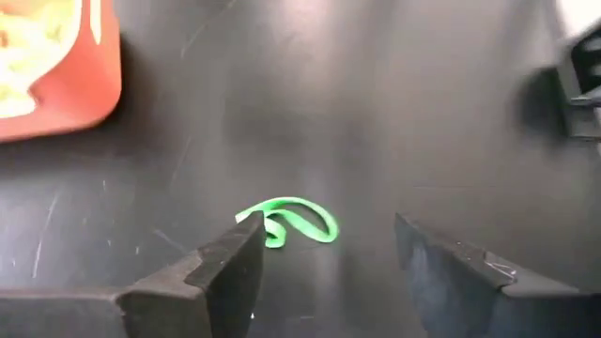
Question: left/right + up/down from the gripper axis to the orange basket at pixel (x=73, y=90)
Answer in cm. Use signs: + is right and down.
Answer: [-12.3, -4.2]

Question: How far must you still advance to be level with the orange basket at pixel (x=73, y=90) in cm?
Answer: 5.5

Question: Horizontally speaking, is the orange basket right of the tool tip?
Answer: Nope.

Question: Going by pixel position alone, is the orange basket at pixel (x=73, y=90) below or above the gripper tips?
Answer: Above.

